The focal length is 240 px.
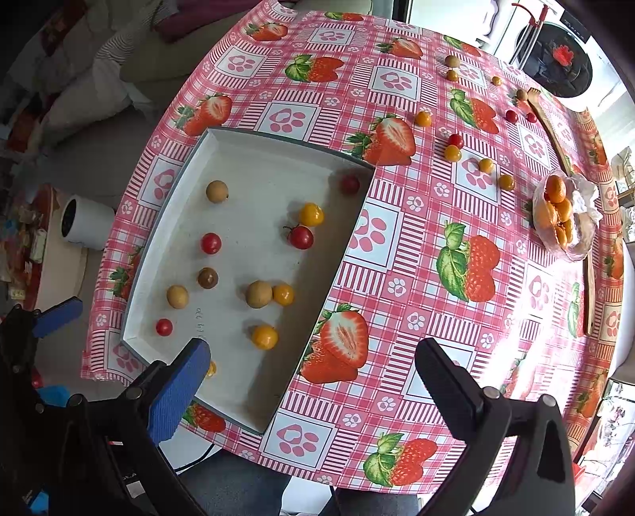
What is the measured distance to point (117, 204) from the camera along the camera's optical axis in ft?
3.155

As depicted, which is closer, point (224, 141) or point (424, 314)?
point (424, 314)

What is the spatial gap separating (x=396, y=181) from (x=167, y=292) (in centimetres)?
28.3

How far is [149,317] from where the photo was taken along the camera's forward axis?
0.260 metres

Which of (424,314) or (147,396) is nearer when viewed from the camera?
(147,396)

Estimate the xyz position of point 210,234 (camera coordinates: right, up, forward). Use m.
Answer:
(-0.107, 0.039, 0.243)

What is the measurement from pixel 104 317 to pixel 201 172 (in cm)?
23.7

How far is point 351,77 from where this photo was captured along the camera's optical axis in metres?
0.274

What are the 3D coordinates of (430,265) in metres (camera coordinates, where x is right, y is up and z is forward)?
(0.126, 0.005, 0.237)

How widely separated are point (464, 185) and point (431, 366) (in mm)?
248

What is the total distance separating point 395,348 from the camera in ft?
0.763

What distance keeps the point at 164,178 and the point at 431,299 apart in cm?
36.0

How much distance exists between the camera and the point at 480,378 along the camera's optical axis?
0.215m

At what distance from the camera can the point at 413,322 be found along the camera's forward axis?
0.765 feet

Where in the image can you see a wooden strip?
(551, 133)

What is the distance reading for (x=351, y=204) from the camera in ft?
0.812

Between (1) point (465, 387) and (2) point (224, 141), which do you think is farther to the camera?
(2) point (224, 141)

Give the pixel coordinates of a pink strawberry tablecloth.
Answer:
(397, 278)

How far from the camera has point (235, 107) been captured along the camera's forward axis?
28.5 cm
